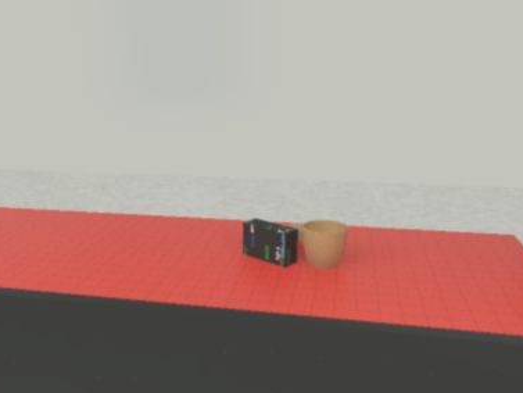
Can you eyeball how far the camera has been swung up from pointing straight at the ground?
75°
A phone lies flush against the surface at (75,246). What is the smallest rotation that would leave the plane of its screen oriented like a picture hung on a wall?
90°
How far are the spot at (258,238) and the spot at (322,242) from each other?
14 cm
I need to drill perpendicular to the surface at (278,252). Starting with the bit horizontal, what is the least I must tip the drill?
0°
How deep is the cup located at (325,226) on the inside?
8 cm
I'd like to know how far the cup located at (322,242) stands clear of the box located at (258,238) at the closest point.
1 cm
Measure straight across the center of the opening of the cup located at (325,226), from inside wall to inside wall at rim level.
9 cm
